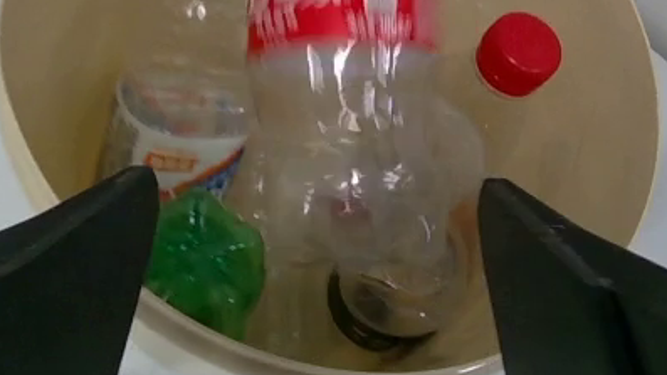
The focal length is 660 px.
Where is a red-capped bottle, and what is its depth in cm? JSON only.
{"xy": [519, 54], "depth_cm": 25.9}
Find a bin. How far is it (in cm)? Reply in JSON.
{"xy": [26, 24], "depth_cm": 22.0}
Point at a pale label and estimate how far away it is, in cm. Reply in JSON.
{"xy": [182, 145], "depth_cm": 31.6}
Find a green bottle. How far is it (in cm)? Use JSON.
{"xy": [204, 264], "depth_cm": 27.0}
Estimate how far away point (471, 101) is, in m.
0.30
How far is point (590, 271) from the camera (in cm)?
8.9
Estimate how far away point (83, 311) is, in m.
0.11
